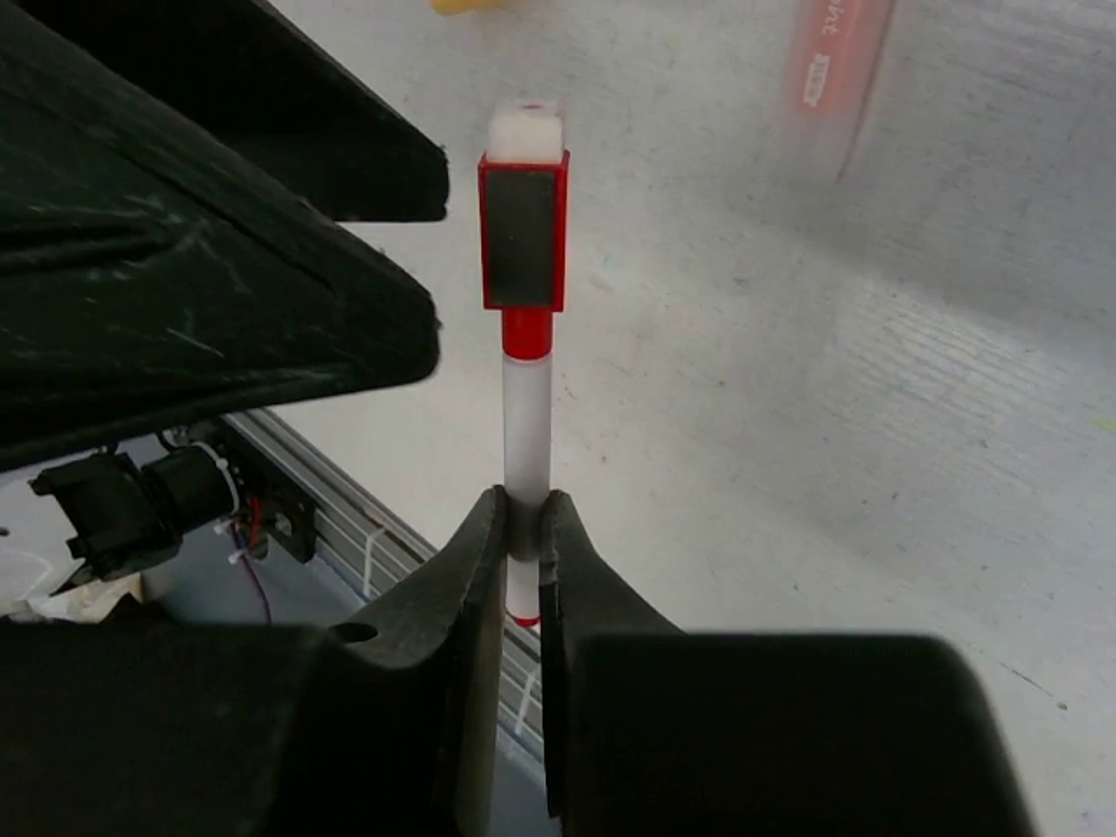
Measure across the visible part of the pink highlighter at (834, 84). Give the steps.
Real span ≈ 2.2 cm
Endpoints: (787, 72), (866, 93)
Apparent span = √((866 − 787)² + (93 − 72)²) = 82 px
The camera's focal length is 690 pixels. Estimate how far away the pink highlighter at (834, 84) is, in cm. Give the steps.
Distance from the camera = focal length × real span / apparent span = 690 × 2.2 / 82 = 18.5 cm
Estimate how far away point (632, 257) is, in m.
0.260
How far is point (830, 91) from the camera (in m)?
0.185
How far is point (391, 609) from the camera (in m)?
0.084
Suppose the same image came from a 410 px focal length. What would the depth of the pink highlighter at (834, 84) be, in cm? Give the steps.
Distance from the camera = focal length × real span / apparent span = 410 × 2.2 / 82 = 11.0 cm
